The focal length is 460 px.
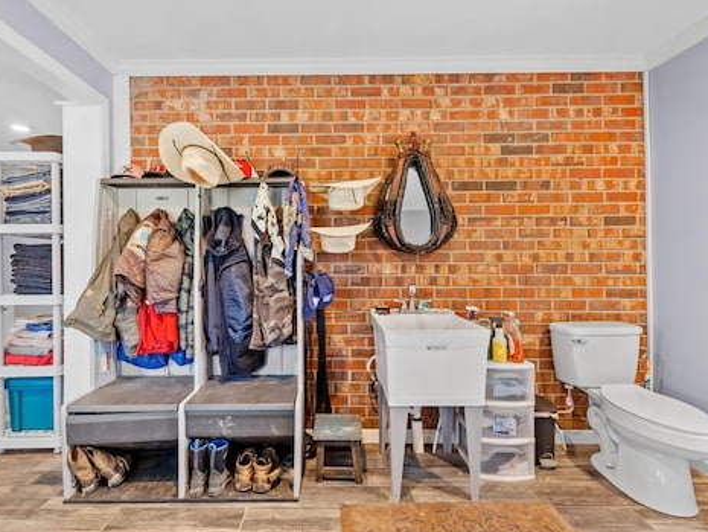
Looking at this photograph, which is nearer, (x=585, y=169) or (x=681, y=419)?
(x=681, y=419)

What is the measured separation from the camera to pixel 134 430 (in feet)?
7.37

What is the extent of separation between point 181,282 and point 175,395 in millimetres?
613

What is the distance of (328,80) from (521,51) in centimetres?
121

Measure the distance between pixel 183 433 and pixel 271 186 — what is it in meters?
1.37

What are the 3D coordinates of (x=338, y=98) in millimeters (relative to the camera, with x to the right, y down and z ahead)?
(-106, -1085, 2947)

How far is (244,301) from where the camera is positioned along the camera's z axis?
2.49 m

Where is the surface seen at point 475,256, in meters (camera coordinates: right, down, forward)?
(0.78, -0.06, 3.00)

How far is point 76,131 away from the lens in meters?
2.73

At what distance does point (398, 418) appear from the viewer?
7.41 ft

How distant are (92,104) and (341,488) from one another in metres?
2.69

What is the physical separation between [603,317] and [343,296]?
1680 mm

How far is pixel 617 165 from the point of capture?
3.03 m

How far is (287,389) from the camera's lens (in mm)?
2498

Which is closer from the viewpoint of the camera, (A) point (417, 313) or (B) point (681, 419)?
(B) point (681, 419)

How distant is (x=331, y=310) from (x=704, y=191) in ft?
7.29

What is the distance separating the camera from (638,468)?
2.35m

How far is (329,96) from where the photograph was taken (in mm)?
2941

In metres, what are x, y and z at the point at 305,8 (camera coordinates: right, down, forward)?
(-0.25, -1.31, 2.30)

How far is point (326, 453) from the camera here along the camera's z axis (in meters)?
2.69

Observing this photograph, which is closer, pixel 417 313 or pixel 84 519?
pixel 84 519
